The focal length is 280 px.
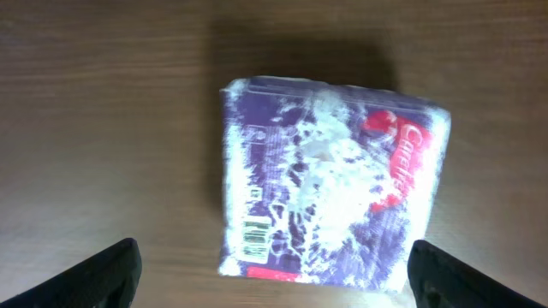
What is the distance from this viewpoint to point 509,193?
20.6cm

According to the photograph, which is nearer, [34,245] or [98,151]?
[98,151]

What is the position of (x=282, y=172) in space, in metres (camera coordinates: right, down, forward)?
(0.006, 0.011, 0.152)

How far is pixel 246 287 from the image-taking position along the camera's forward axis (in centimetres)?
24.8

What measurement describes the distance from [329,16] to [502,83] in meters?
0.127

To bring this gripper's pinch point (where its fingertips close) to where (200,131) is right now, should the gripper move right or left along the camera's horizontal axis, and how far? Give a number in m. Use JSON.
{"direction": "left", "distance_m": 0.055}

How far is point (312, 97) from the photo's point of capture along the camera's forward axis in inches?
5.71

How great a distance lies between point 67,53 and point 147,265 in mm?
189

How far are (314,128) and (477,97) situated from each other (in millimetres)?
131

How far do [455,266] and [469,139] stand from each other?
163mm

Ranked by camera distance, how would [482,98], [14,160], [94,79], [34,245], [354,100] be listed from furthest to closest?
[34,245] > [14,160] > [94,79] > [482,98] > [354,100]

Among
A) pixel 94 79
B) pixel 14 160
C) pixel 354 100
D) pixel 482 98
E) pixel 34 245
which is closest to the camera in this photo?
pixel 354 100

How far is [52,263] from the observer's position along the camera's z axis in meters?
0.261

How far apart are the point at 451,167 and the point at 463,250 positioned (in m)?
0.072

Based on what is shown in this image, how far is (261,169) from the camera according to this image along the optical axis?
15.3 cm

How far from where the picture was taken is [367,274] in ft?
0.526

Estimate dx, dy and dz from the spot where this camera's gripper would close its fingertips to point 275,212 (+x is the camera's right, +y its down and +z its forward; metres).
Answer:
(0.002, -0.001, 0.062)

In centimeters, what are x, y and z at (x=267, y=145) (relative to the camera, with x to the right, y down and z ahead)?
(-0.2, -0.4, 15.0)

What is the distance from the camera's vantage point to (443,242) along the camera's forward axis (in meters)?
0.220

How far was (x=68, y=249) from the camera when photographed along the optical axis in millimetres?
255

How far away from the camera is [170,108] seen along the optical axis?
213 mm

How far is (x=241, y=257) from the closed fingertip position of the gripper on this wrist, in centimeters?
7.7

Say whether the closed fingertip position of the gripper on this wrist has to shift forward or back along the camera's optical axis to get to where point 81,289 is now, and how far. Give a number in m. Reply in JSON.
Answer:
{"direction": "back", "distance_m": 0.027}

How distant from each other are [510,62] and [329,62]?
120mm

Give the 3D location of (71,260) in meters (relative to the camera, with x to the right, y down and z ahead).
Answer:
(-0.187, 0.101, 0.258)

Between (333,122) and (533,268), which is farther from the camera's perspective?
(533,268)

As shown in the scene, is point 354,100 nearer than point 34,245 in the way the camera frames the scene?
Yes
